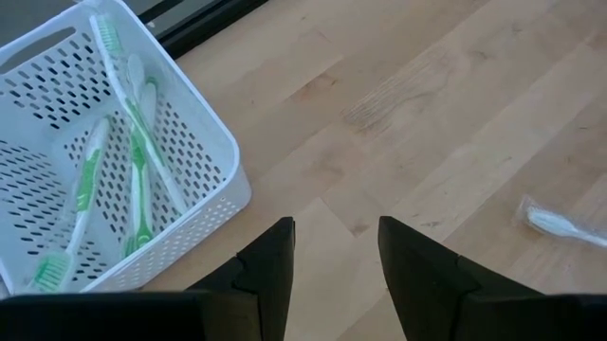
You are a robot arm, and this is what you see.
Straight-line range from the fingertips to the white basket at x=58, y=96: 28.5 centimetres.
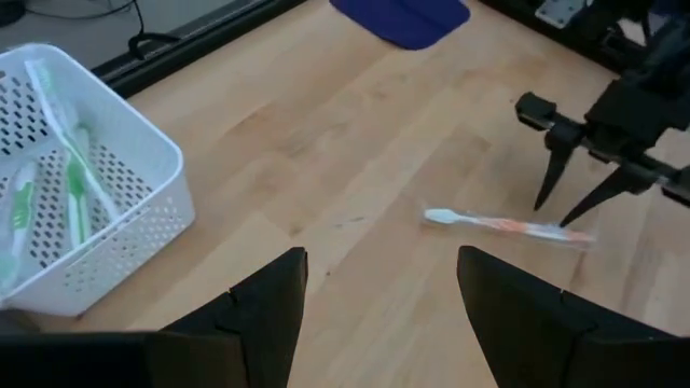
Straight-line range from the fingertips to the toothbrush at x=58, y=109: 33.0 centimetres.
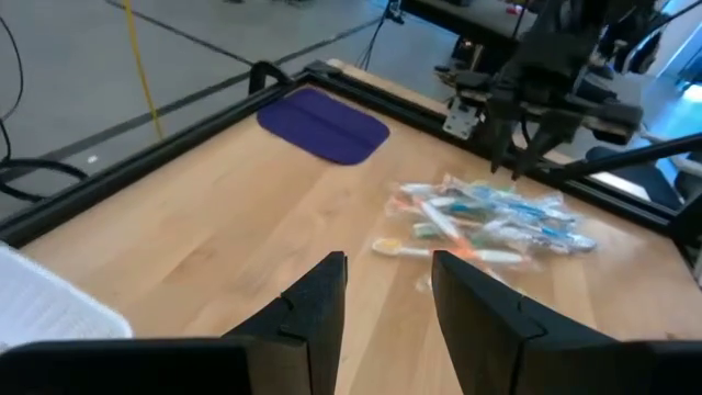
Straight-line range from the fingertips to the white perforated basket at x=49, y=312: 23.4 centimetres.
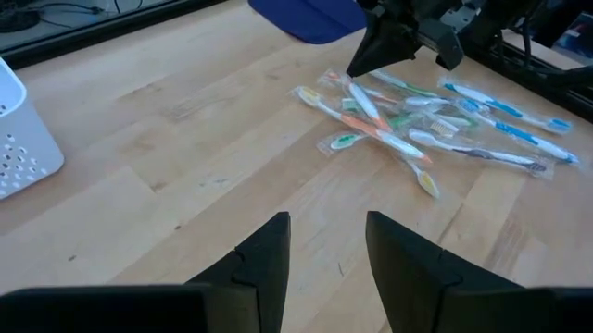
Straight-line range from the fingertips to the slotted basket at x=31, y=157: 28.4 centimetres.
